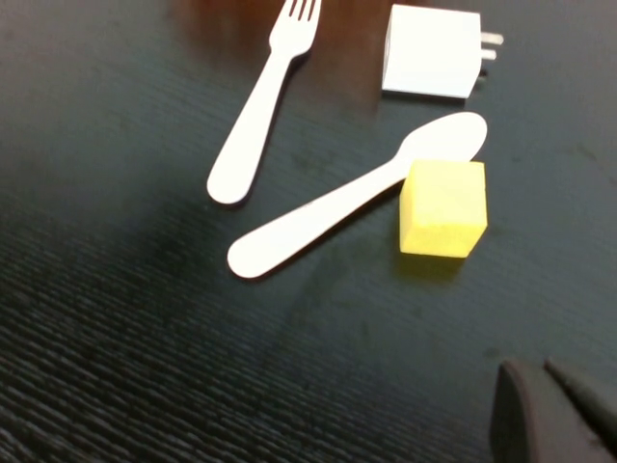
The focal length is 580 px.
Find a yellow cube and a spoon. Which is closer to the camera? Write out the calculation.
Yellow cube: at (444, 221), depth ≈ 27.4 cm
Spoon: at (453, 137), depth ≈ 33.5 cm
Compare the depths: 27.4 < 33.5
Answer: yellow cube
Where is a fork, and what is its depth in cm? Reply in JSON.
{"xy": [292, 36], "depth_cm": 36.4}
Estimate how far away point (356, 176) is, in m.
0.32
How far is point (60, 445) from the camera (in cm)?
25.2
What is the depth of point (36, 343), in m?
0.27
